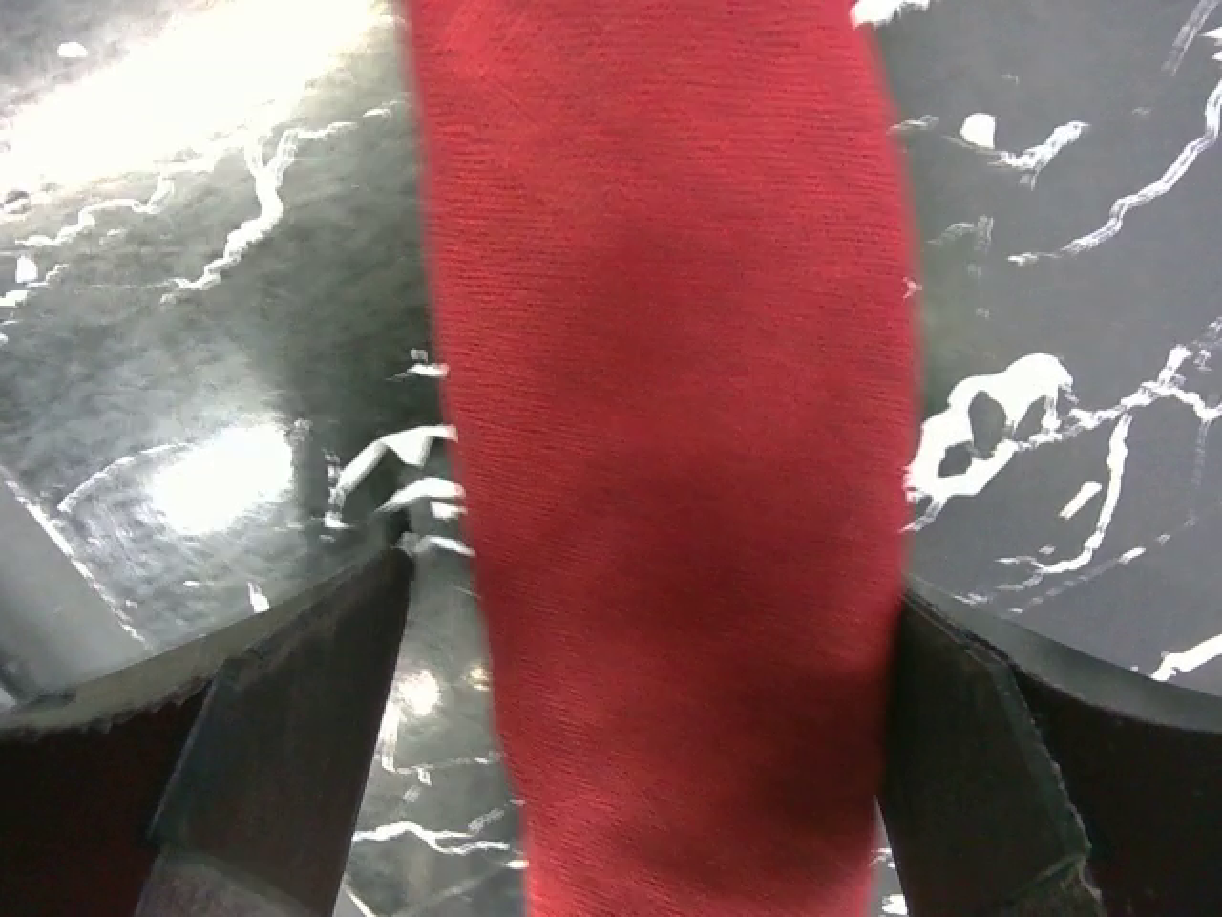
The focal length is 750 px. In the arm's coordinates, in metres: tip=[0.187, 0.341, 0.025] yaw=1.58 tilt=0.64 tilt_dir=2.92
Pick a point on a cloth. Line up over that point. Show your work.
Cloth: at (669, 247)
Where the gripper would land: (609, 564)
Offset right in the picture ≈ 0.005 m
Offset up in the picture ≈ 0.060 m
Picture right, in the arm's axes = (cos(yaw), sin(yaw)) = (cos(1.58), sin(1.58)) = (-0.009, 1.000)
Picture up, in the arm's axes = (-sin(yaw), cos(yaw)) = (-1.000, -0.009)
Move = offset right · picture right + offset up · picture up = 0.005 · (-0.009, 1.000) + 0.060 · (-1.000, -0.009) = (-0.060, 0.004) m
Goal = tip + move = (0.187, 0.341) + (-0.060, 0.004) = (0.127, 0.345) m
Length of the move = √((-0.060)² + 0.004²) = 0.060 m
Lined up before the move (within 0.02 m)? 0.060 ≥ 0.02, so no
